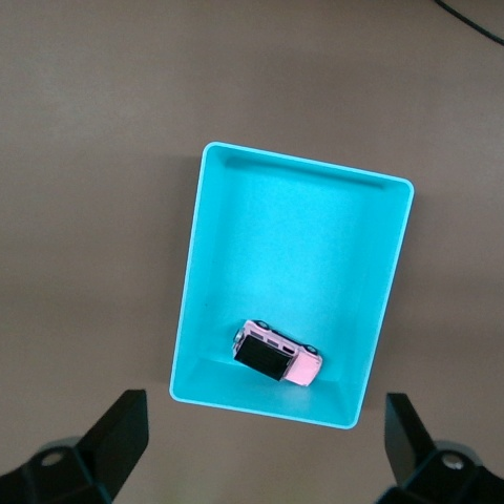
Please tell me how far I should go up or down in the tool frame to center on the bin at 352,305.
down 5.8 cm

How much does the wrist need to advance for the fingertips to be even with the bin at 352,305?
about 39.7 cm

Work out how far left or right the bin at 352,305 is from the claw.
right 9.2 cm

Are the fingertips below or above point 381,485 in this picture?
above

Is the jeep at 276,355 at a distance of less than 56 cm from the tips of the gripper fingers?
yes

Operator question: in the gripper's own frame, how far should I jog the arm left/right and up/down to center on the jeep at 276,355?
left 1.2 cm; down 11.7 cm

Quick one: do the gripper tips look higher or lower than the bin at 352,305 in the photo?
lower

